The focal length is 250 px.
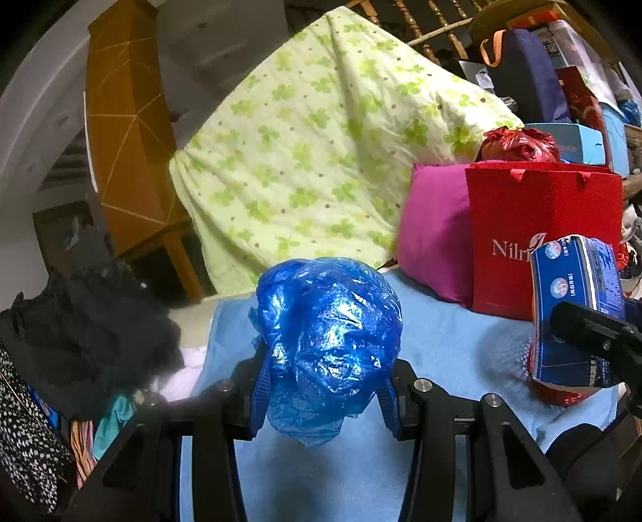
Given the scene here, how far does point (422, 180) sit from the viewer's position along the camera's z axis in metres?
0.673

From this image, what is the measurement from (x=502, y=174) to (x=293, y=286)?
16.36 inches

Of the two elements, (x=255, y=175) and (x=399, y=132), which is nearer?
(x=399, y=132)

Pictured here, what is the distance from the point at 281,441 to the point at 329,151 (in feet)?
3.519

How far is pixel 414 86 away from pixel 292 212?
0.735 meters

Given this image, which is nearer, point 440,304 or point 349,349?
point 349,349

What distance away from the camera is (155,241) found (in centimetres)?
91.6

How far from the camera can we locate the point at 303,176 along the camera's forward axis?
104.1 cm

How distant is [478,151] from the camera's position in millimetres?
523

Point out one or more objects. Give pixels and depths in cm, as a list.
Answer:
- green clover-print quilt (317, 141): 99.2 cm
- magenta cushion (435, 233): 56.3 cm
- light blue cloth (450, 345): 43.9 cm
- crumpled blue plastic bag (329, 333): 8.0 cm

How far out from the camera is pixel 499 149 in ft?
1.365

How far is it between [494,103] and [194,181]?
49.66 inches

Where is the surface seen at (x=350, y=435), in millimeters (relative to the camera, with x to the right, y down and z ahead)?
(50, 261, 340)

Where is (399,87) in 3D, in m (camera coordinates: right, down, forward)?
(0.280, -0.668, 0.654)

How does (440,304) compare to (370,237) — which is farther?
(370,237)

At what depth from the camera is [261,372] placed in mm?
82

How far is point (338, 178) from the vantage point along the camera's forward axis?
104.1 cm

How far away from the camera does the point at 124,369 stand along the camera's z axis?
0.481 m
